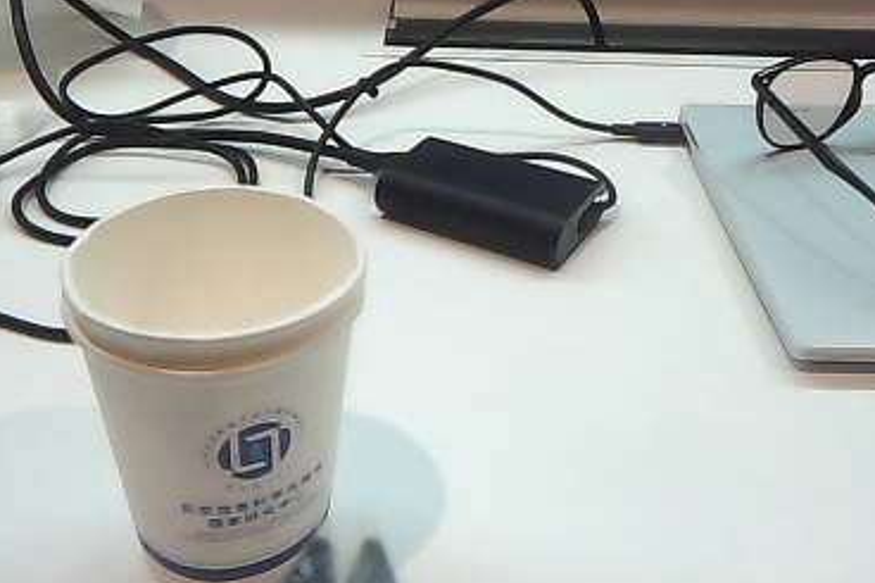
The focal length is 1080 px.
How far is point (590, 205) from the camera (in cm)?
46.0
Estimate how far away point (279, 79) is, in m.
0.577
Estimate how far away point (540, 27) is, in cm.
70.3
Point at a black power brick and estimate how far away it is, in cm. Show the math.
Position in the image: (514, 205)
Opposite edges: (379, 171), (590, 227)
Span in the image = sqrt((590 - 379)^2 + (227 - 171)^2) = 218 px
True span ≈ 9.6 cm
Depth = focal length * true span / span in the image = 1080 * 9.6 / 218 = 47.6 cm
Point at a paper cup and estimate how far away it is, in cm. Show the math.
Position in the image: (208, 298)
Opposite edges: (183, 193), (301, 550)
Span in the image = sqrt((301 - 183)^2 + (550 - 193)^2) = 376 px
True span ≈ 10.3 cm
Depth = focal length * true span / span in the image = 1080 * 10.3 / 376 = 29.6 cm
